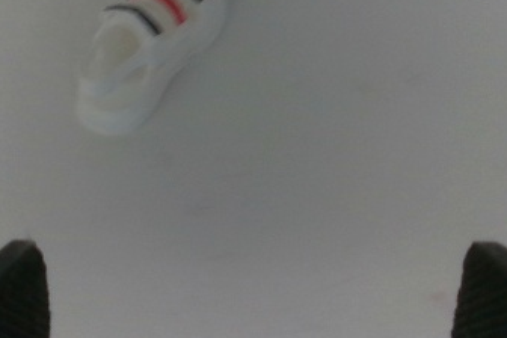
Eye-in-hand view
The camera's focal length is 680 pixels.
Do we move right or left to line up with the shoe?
left
